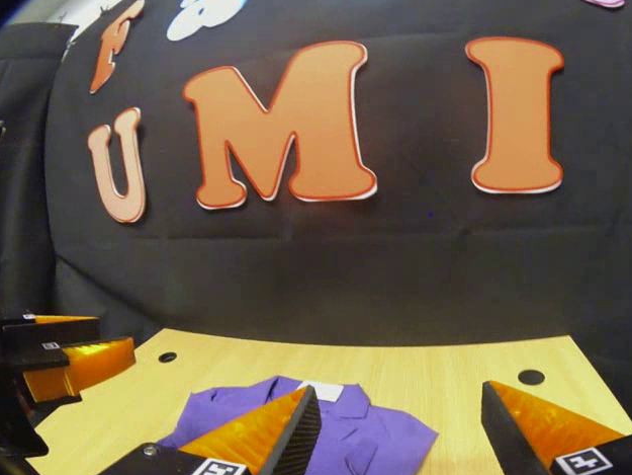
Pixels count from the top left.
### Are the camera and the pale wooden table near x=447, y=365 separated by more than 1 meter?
nope

